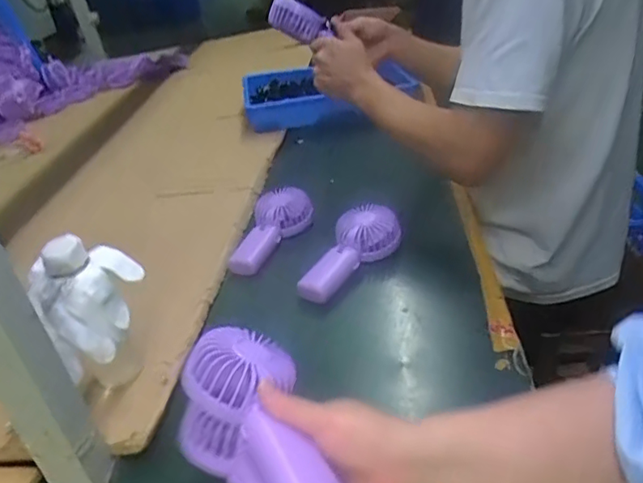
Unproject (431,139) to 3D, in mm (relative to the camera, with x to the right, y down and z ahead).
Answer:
(142, -131, 737)

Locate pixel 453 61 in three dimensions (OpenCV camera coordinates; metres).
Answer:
(0.230, -0.313, 0.991)

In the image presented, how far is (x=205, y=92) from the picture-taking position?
69.45 inches

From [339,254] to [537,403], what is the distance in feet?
1.265

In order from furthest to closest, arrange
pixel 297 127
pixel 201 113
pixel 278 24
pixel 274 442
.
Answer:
pixel 201 113 → pixel 297 127 → pixel 278 24 → pixel 274 442

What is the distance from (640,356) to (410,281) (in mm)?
360

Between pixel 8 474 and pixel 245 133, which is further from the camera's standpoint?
pixel 245 133

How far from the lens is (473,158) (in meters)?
0.735

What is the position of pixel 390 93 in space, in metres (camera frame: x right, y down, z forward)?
(0.095, -0.202, 0.781)

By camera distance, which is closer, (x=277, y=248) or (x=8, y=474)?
(x=8, y=474)

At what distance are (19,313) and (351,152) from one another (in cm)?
82.8

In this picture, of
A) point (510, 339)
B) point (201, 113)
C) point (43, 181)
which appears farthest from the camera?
point (201, 113)

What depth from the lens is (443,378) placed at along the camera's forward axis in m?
0.580

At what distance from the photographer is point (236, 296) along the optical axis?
74.8cm

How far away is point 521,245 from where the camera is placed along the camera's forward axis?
0.819 m

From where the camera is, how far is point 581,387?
40.7cm

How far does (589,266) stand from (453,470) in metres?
0.578

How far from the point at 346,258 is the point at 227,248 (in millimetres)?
190

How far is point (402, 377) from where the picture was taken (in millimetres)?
595

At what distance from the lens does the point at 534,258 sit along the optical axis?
31.66 inches

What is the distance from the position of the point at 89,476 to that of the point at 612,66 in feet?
2.724

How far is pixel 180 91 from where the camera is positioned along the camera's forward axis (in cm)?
175.4

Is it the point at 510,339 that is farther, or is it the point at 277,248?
the point at 277,248
